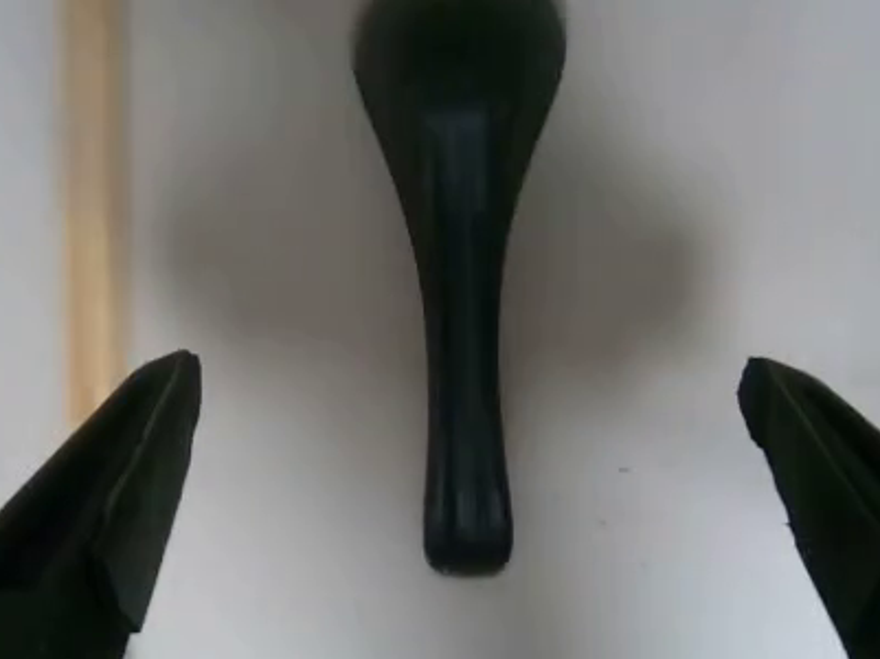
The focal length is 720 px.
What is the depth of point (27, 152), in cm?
18.2
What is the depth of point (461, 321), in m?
0.171
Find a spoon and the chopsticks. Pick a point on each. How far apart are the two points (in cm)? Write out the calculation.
Spoon: at (461, 286), depth ≈ 16.9 cm
Chopsticks: at (91, 220), depth ≈ 18.2 cm
Offset across the image ≈ 9.5 cm
Depth offset = 18.2 - 16.9 = 1.3 cm
Total distance = sqrt(offset across the image^2 + depth offset^2) = sqrt(9.5^2 + 1.3^2) = 9.6 cm
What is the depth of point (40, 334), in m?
0.191
